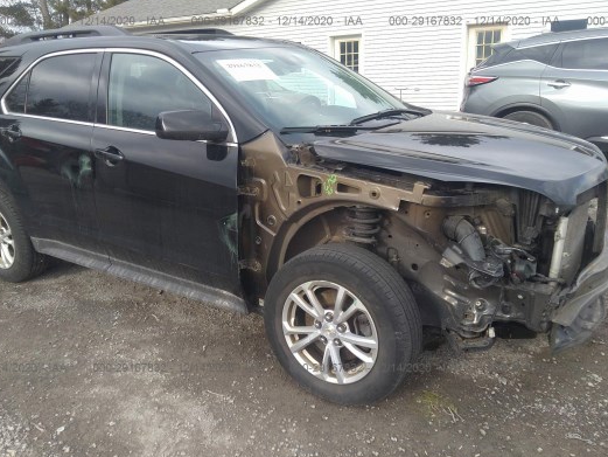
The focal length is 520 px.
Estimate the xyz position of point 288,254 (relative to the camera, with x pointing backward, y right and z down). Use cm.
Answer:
(-290, -9, 14)

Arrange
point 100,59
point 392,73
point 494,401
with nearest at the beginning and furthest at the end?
point 494,401
point 100,59
point 392,73

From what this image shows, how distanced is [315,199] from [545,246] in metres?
1.09

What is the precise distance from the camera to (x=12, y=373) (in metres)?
3.04

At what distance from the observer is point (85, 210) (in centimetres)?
344

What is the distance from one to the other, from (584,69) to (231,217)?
6517 millimetres

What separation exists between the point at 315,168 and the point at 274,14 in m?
13.1

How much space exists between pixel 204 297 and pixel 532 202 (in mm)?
1851

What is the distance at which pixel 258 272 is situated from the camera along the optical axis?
9.73 ft

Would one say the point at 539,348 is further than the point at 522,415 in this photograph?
Yes

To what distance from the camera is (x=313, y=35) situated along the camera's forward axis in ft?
45.8

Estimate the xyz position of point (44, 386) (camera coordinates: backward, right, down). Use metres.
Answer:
(-2.91, -1.47, 0.89)

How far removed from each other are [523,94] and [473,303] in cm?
593

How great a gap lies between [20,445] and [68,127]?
1.96 meters

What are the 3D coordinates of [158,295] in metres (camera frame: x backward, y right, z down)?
(-3.98, -1.12, 0.51)

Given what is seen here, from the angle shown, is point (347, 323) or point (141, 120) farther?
point (141, 120)

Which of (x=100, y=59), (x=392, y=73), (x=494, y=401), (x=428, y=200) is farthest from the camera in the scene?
(x=392, y=73)

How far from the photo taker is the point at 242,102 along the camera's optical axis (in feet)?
9.30

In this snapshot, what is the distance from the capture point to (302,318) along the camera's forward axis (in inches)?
110

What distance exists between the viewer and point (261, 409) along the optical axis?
2.69 m

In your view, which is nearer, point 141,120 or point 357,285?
point 357,285

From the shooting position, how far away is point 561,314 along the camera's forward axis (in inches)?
94.8

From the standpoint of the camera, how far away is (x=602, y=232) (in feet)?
9.52
